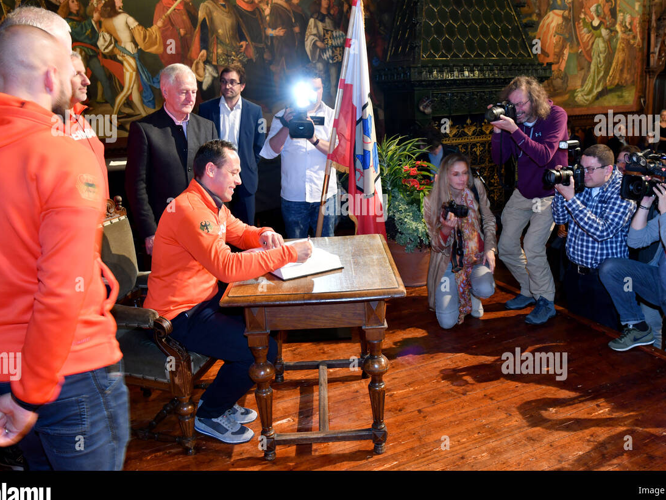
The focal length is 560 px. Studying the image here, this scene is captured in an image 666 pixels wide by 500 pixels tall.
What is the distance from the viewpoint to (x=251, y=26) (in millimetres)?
7245

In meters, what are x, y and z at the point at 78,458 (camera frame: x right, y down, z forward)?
(-0.69, 0.57, 1.57)

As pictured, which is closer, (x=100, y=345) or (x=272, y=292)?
(x=100, y=345)

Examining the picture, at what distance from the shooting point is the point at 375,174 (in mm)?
4696

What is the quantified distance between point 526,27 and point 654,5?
12.8 ft

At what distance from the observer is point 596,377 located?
3.56 m

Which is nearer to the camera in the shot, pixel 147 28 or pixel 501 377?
pixel 501 377

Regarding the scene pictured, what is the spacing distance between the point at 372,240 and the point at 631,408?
179 centimetres

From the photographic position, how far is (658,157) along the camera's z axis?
137 inches

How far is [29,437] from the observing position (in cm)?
165

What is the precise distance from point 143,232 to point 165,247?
0.93 meters

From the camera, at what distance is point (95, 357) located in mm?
1592

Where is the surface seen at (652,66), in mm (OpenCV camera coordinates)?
(6248, -3588, 10606)

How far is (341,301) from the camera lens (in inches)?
103

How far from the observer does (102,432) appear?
5.23ft

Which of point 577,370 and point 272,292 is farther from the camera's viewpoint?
point 577,370

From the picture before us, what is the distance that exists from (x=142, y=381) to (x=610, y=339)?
10.6ft

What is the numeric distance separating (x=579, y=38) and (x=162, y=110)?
29.1ft

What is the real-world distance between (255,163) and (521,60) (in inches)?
196

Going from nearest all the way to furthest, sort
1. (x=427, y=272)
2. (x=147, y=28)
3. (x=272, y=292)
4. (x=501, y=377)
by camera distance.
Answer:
(x=272, y=292) → (x=501, y=377) → (x=427, y=272) → (x=147, y=28)

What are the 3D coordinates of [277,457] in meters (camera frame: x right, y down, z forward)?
(-0.29, 1.09, 3.00)

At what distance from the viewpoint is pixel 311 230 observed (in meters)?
5.07

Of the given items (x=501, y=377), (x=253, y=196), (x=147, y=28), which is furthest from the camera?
(x=147, y=28)
